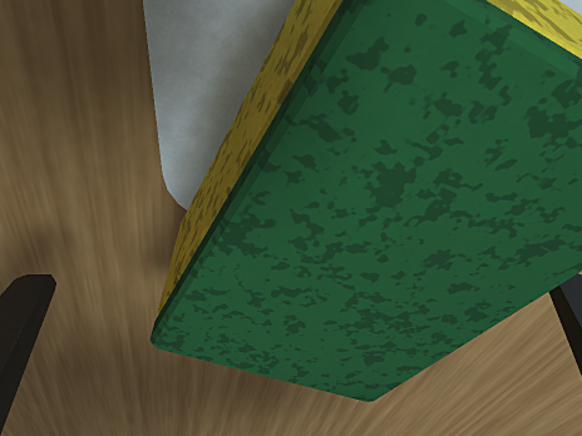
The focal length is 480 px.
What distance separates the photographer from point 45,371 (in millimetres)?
199

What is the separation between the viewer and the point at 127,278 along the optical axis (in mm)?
149

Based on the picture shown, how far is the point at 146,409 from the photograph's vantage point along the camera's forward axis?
224 mm

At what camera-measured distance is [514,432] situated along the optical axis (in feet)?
0.756

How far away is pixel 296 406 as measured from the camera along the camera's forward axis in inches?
8.52

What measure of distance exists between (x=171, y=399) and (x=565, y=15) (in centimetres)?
20.4

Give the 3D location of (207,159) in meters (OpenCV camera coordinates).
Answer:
(-0.019, -0.013, 0.110)

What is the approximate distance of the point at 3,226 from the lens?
0.133 m

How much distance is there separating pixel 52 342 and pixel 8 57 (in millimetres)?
120

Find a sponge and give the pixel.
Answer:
(415, 166)

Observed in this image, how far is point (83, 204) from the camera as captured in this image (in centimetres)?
12.6

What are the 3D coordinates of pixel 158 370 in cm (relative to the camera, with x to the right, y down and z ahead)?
(-5.3, 6.1, 19.5)

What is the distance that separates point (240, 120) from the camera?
0.299 ft
